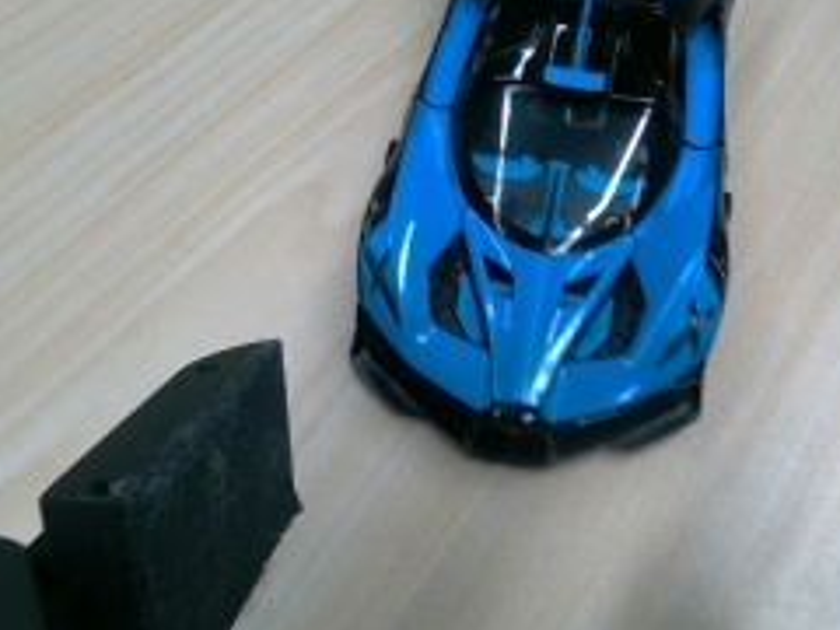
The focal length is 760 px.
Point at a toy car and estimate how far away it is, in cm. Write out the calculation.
Position in the image: (544, 236)
Edges: (381, 175), (727, 193)
Span in the image = sqrt((727 - 381)**2 + (193 - 175)**2) = 346 px
Physical span ~ 6.6 cm
Depth = focal length * physical span / span in the image = 760 * 6.6 / 346 = 14.5 cm
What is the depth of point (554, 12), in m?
0.16
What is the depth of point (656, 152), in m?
0.15
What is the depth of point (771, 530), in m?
0.14
